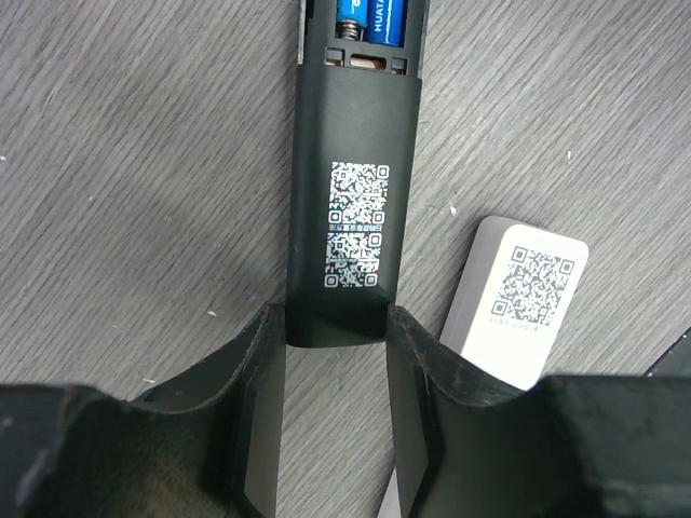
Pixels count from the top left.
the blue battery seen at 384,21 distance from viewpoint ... 12.8 centimeters.
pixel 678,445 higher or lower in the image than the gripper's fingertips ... Lower.
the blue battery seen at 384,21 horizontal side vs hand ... Right.
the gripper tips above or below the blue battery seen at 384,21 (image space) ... Below.
